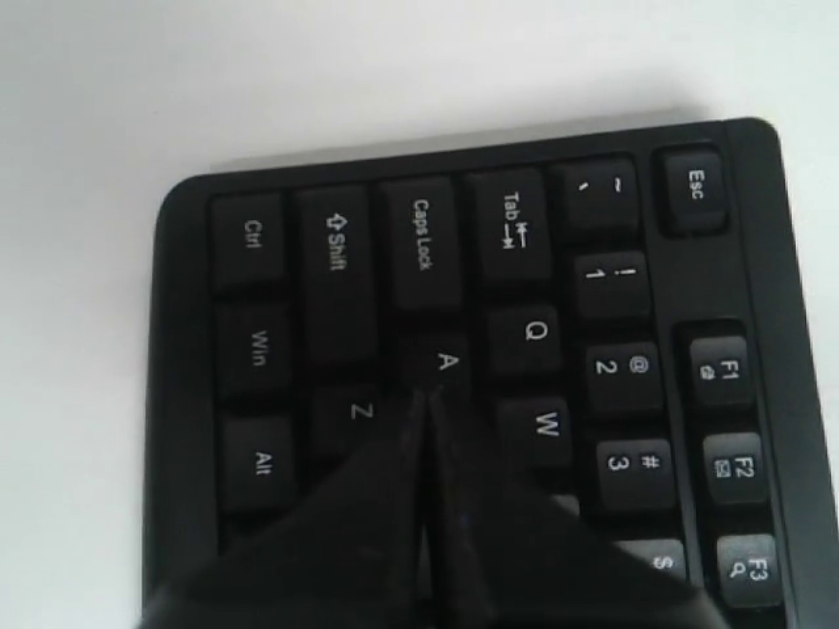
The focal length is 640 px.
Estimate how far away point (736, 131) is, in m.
0.138
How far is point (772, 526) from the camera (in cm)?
12.7
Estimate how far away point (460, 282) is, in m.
0.137
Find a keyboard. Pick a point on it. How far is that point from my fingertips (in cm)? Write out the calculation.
Where the fingertips would meet: at (426, 470), depth ≈ 12.0 cm
Keyboard: at (598, 287), depth ≈ 13.4 cm
Ahead = object depth - fingertip depth = 13.4 - 12.0 = 1.4 cm
Right of the fingertips ≈ 3.6 cm
Down from the fingertips ≈ -3.4 cm
Straight-line distance = √(ahead² + right² + down²) = √(1.4² + 3.6² + (-3.4)²) = 5.1 cm
